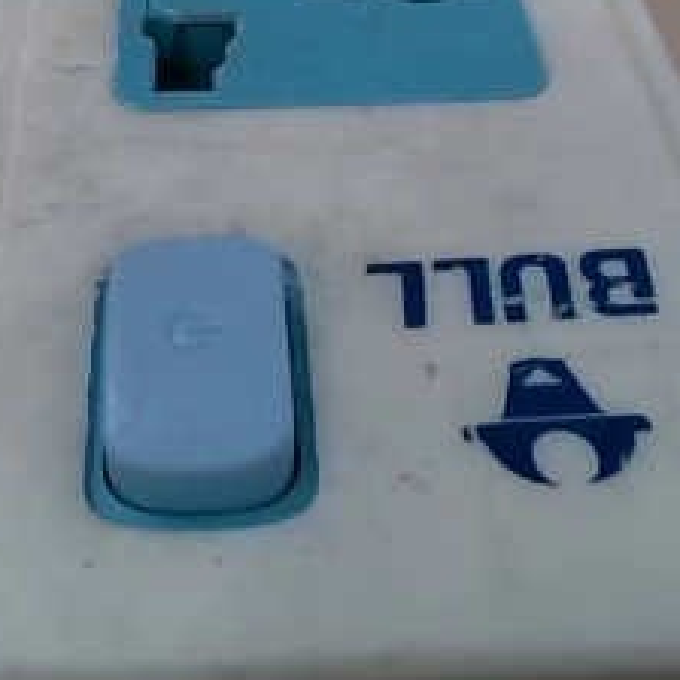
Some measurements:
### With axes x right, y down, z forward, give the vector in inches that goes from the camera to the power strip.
(0.3, 0.6, 2.6)

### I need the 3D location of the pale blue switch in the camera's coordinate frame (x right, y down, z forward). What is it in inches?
(-0.1, 0.4, 2.7)

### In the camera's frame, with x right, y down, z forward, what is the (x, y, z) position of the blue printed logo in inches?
(0.7, 0.5, 2.7)

